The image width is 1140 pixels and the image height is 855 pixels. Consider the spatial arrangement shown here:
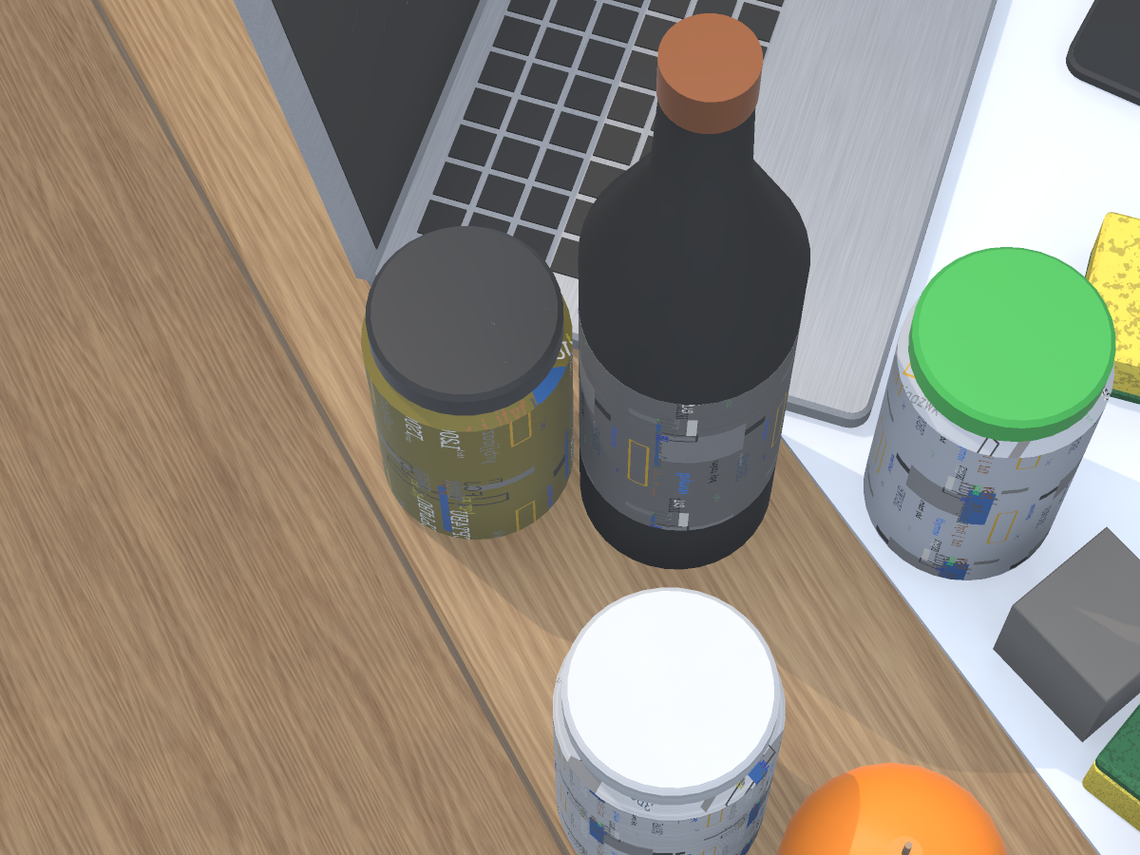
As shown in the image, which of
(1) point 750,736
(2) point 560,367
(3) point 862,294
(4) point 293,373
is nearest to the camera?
(1) point 750,736

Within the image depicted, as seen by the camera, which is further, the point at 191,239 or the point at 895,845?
the point at 191,239

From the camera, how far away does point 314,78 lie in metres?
0.891

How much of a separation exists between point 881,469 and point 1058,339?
10.5cm

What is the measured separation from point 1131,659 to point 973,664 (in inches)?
2.78

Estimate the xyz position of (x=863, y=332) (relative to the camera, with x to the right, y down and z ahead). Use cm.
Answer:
(11.7, -3.8, 97.9)

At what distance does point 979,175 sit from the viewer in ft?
3.357

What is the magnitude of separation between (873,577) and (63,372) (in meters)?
0.911

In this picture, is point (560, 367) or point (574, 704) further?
point (560, 367)

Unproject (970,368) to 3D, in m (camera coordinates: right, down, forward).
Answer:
(0.136, -0.020, 0.828)

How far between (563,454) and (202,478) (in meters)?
0.797

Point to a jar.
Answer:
(666, 728)

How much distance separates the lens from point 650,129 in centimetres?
101.9

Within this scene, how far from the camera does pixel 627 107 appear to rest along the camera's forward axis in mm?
1023

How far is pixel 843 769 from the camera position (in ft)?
3.014

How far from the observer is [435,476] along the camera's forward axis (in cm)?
90.2

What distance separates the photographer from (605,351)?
0.811 metres

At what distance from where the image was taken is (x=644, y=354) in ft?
2.596
